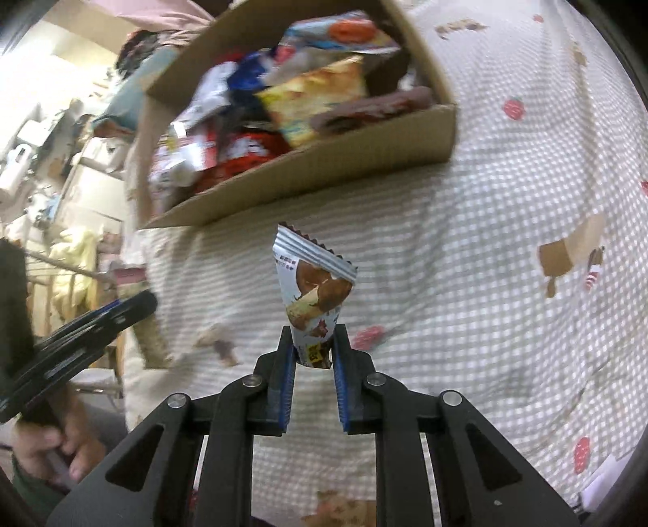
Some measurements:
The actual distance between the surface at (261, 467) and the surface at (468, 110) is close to 33.6 cm.
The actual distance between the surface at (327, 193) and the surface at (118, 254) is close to 235.8 cm.
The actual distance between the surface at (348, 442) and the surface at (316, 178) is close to 18.3 cm.
